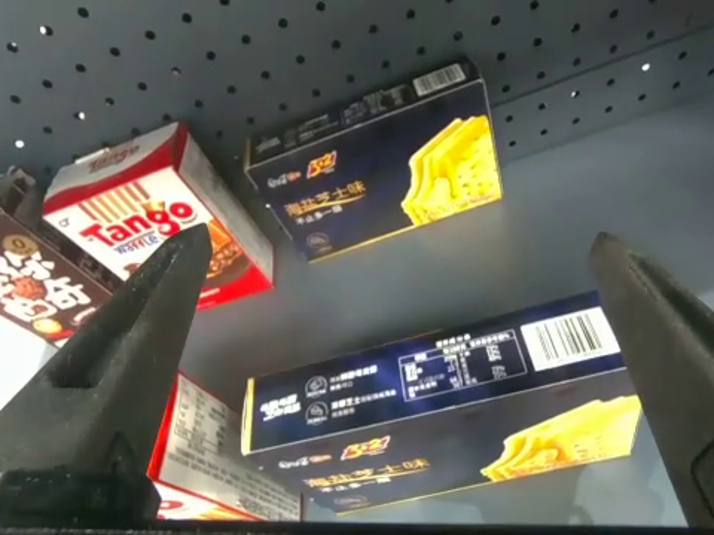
From the camera, the spot at x=338, y=222 is more distant than the spot at x=91, y=433 by 301 mm.
Of the spot at x=586, y=109 and the spot at x=515, y=479, the one in front from the camera's view is the spot at x=515, y=479.
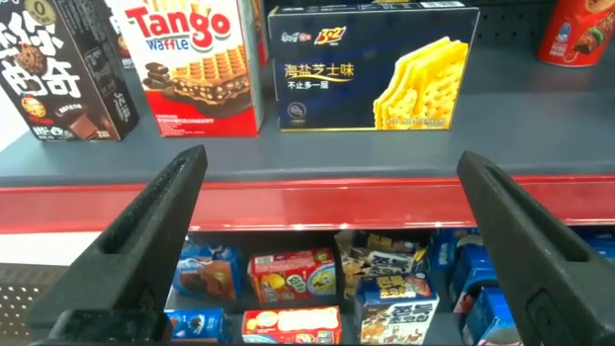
From the camera, the spot at x=404, y=241 is more distant than the spot at x=585, y=83 by 157 mm.
Of the spot at x=99, y=306 and the spot at x=525, y=157, the one in front from the camera's view is the spot at x=99, y=306.
